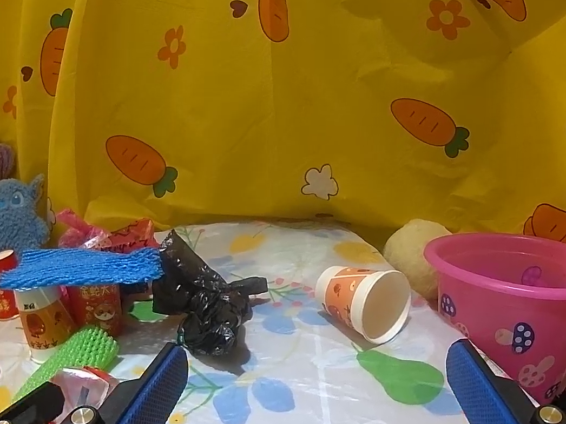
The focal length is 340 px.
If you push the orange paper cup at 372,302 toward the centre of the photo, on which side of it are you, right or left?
right
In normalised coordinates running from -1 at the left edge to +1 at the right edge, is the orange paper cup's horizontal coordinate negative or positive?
positive
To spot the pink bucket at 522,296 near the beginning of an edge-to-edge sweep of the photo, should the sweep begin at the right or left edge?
right
